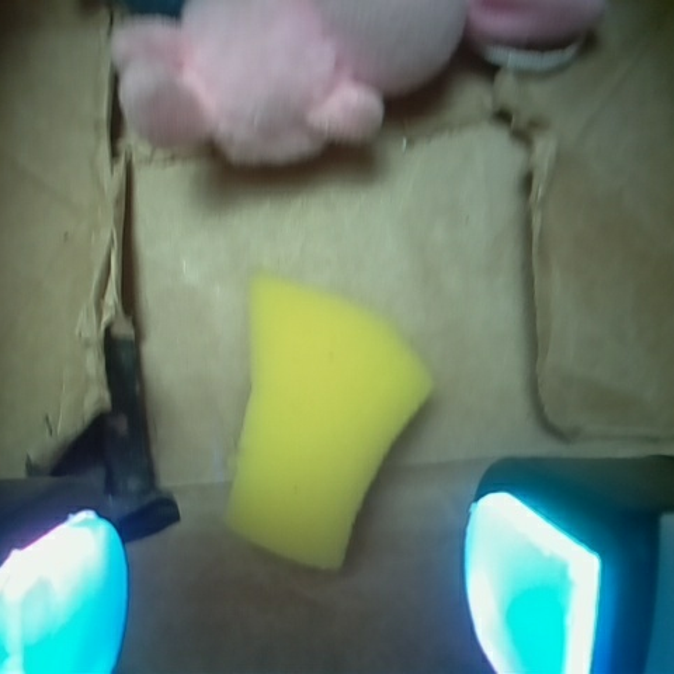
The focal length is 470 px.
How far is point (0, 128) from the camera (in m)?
0.129
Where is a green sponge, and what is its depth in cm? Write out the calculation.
Location: (323, 421)
Opposite edges: (277, 554), (352, 303)
Apparent span = √((352 − 277)² + (554 − 303)²) = 262 px
True span ≈ 5.7 cm
Distance = focal length × true span / apparent span = 470 × 5.7 / 262 = 10.2 cm
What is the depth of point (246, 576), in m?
0.123
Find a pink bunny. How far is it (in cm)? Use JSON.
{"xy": [277, 70], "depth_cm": 9.2}
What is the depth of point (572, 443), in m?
0.109
